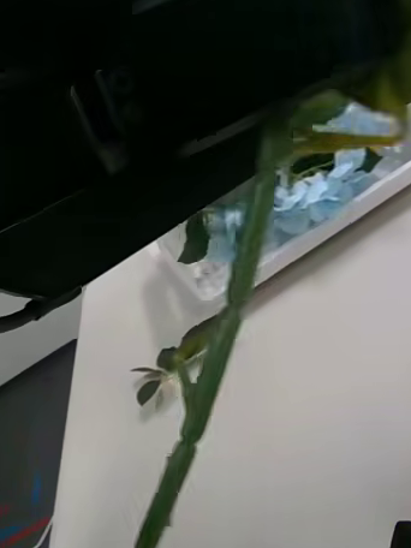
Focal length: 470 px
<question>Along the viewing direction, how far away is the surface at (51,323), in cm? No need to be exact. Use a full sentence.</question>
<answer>The surface at (51,323) is at a depth of 253 cm.</answer>
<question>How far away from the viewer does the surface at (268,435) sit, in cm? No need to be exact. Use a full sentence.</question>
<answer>The distance from the camera to the surface at (268,435) is 41 cm.</answer>
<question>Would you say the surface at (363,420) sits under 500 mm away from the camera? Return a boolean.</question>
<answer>True</answer>
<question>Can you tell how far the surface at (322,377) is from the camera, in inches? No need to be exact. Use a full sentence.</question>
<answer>The surface at (322,377) sits 17 in from the camera.</answer>
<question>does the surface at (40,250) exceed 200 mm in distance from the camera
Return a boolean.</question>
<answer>False</answer>
